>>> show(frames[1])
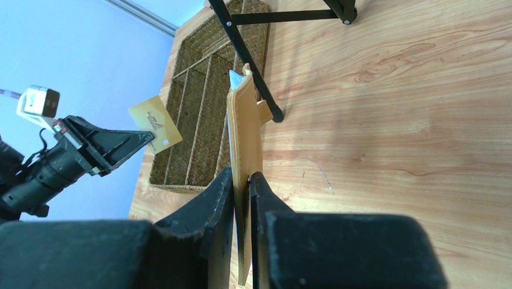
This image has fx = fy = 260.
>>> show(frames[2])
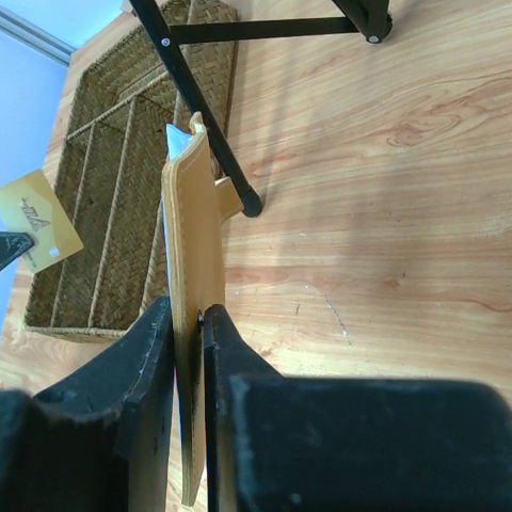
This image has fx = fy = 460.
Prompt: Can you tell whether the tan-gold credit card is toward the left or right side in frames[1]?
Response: left

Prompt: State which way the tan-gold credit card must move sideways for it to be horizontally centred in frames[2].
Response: right

